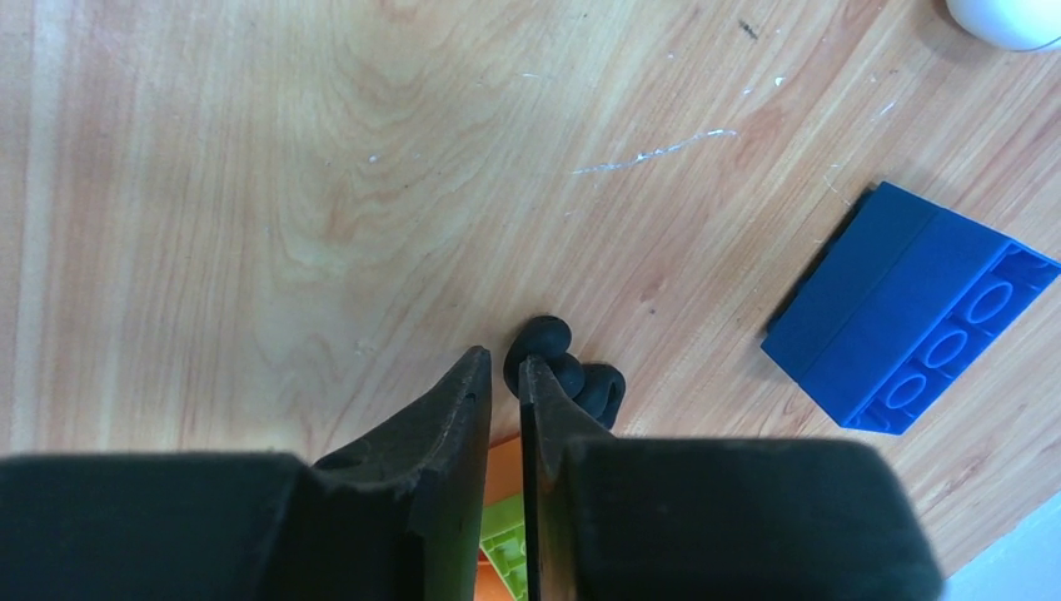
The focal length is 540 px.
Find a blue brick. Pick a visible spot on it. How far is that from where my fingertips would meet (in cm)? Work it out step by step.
Where the fingertips would meet: pixel (503, 362), depth ≈ 14.9 cm
Blue brick: pixel (922, 282), depth ≈ 14.2 cm
Forward = object depth − fingertip depth = 14.2 − 14.9 = -0.7 cm
Right of the fingertips ≈ 11.2 cm
Down from the fingertips ≈ -2.2 cm
Distance = √(forward² + right² + down²) = √((-0.7)² + 11.2² + (-2.2)²) = 11.4 cm
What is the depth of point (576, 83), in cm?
11.9
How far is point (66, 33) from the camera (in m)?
0.089
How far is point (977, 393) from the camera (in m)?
0.265
